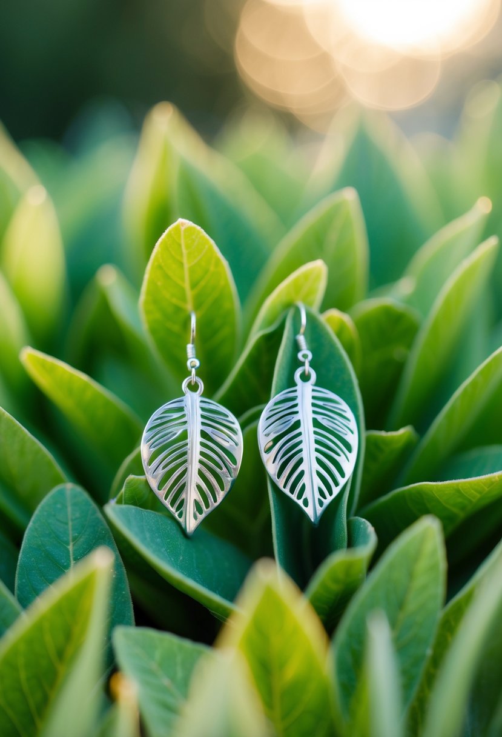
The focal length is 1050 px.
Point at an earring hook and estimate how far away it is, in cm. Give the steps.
Position in the image: (303, 340)
Endpoints: (300, 302), (306, 376)
Size in the image = sqrt((306 - 300)**2 + (376 - 302)**2) = 74 px
Real size ~ 1.6 cm
Distance = focal length * real size / size in the image = 1050 * 1.6 / 74 = 22.7 cm
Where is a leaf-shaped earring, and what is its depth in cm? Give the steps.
Position in the image: (192, 450)
Endpoints: (190, 533), (194, 314)
Size in the image = sqrt((194 - 190)**2 + (533 - 314)**2) = 219 px
Real size ~ 4.8 cm
Distance = focal length * real size / size in the image = 1050 * 4.8 / 219 = 23.0 cm
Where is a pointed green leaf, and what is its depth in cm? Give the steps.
Position in the image: (400, 606)
Endpoints: (343, 716), (437, 522)
Size in the image = sqrt((437 - 343)**2 + (716 - 522)**2) = 216 px
Real size ~ 4.0 cm
Distance = focal length * real size / size in the image = 1050 * 4.0 / 216 = 19.4 cm
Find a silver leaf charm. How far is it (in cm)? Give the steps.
Position in the image: (308, 443)
Endpoints: (300, 368), (317, 522)
Size in the image = sqrt((317 - 300)**2 + (522 - 368)**2) = 155 px
Real size ~ 3.4 cm
Distance = focal length * real size / size in the image = 1050 * 3.4 / 155 = 23.0 cm
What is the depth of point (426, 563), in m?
0.19
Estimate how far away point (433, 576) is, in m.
0.19
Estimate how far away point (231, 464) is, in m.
0.23
